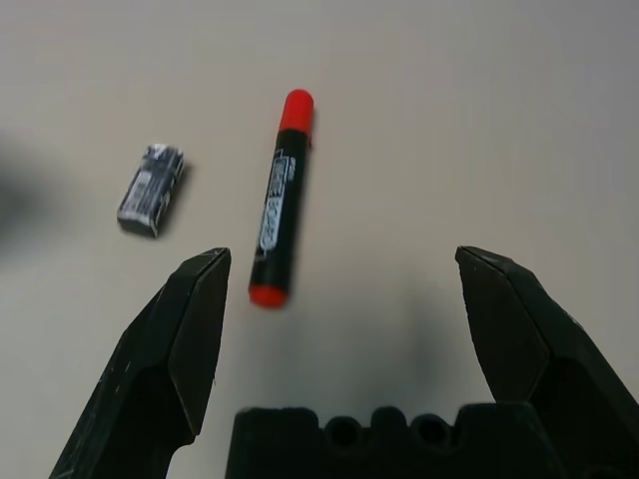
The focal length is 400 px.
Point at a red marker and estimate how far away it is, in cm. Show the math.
Position in the image: (270, 286)
Edges: (266, 195), (300, 201)
Span in the image = sqrt((300 - 266)^2 + (201 - 195)^2) = 35 px
Actual span ≈ 1.7 cm
Distance from the camera = focal length * actual span / span in the image = 400 * 1.7 / 35 = 19.4 cm
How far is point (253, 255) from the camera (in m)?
0.19
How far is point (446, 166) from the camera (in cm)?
24.2
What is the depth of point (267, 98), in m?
0.23
